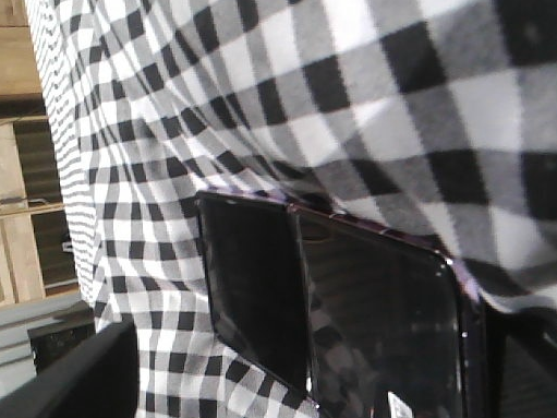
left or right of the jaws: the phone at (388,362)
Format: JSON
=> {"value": "right"}
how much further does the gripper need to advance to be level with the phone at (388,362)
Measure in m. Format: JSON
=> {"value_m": 0.012}
